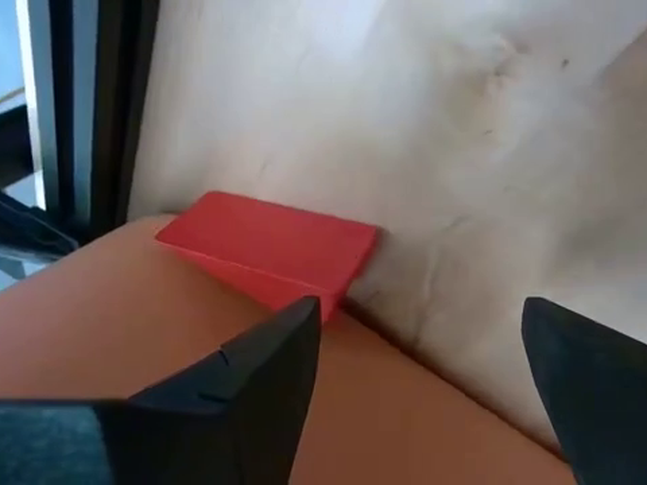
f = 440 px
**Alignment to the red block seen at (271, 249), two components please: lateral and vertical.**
1.7 in left, 0.4 in up

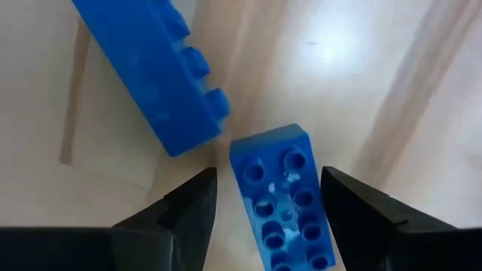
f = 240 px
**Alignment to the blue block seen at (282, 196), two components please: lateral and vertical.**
0.2 in right, 0.1 in down

